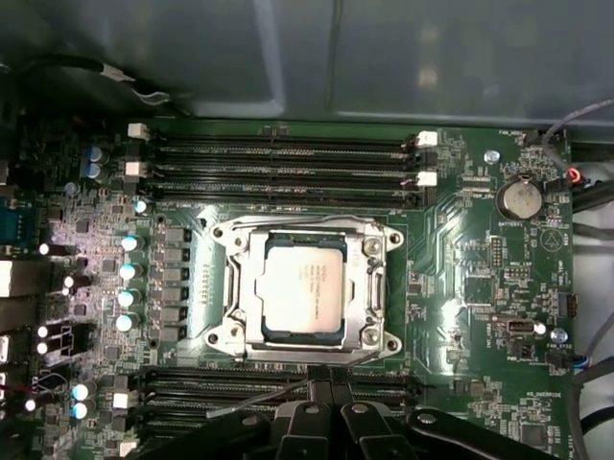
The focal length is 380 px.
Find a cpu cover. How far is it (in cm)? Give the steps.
Pixel: (369, 287)
Edge pixels: (299, 362), (302, 216)
Apparent size = √((302 - 299)² + (362 - 216)²) = 146 px
Real size ≈ 7.6 cm
Distance = focal length · real size / apparent size = 380 · 7.6 / 146 = 19.8 cm
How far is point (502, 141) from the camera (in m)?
0.206
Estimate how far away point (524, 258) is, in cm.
20.1
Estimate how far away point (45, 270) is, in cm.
19.9
